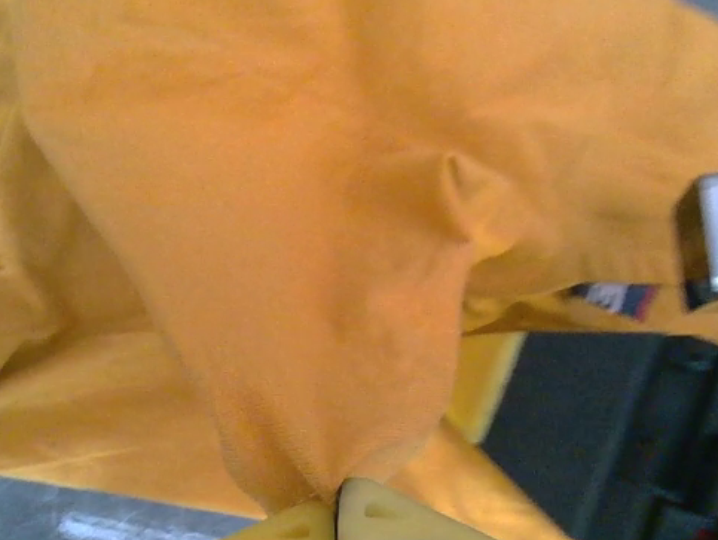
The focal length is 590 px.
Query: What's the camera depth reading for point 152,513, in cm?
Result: In camera coordinates, point 152,513 has a depth of 20.1 cm.
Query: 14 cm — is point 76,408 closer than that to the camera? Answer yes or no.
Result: No
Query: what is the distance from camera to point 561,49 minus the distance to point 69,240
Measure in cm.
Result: With point 69,240 set to zero depth, point 561,49 sits at 5.0 cm.
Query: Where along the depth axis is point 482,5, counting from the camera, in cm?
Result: Along the camera's viewing axis, point 482,5 is 22.3 cm out.
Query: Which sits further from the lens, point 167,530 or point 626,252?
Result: Between point 626,252 and point 167,530, the more distant from the lens is point 626,252.
